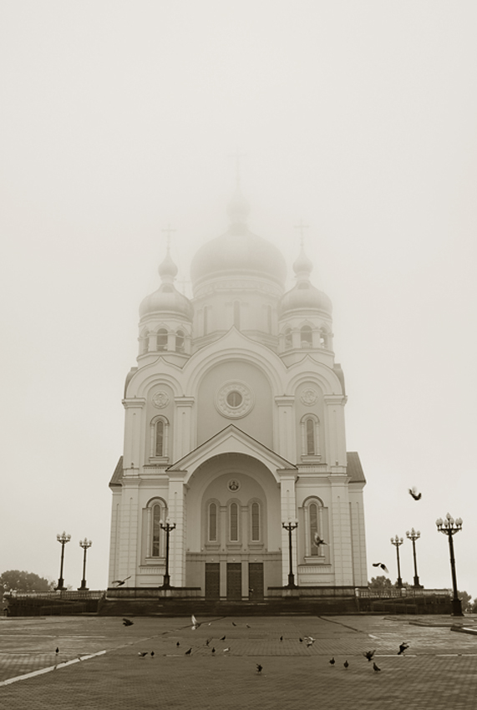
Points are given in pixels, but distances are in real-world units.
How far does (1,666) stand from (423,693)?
571 cm

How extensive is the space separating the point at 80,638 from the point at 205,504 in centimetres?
2813

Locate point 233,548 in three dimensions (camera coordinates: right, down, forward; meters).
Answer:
(-0.29, 11.14, 43.28)

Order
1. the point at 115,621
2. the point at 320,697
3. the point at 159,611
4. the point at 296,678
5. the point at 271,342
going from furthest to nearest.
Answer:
the point at 271,342
the point at 159,611
the point at 115,621
the point at 296,678
the point at 320,697

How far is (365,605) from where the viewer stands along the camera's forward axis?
33906 millimetres

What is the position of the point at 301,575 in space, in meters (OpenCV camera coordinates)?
(3.43, 12.04, 41.09)

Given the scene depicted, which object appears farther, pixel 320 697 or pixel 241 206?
pixel 241 206

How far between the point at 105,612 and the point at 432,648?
2294 cm

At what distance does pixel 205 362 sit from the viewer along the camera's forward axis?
46125 mm

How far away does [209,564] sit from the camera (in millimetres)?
42906

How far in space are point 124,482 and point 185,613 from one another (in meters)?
14.0

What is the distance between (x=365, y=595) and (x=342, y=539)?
13.3ft

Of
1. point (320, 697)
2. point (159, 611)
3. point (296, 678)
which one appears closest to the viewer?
point (320, 697)

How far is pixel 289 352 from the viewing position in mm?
47719

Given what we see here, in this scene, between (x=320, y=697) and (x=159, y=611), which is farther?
(x=159, y=611)

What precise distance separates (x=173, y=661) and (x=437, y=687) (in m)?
4.24

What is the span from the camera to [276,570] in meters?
42.6

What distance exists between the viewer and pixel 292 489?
41.3m

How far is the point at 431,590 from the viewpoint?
3806 cm

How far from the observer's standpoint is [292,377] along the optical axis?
149 ft

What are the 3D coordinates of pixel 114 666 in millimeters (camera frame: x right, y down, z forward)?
(-1707, 4267, 10305)

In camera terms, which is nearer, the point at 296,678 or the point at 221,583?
the point at 296,678

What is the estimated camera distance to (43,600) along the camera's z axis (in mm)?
34188
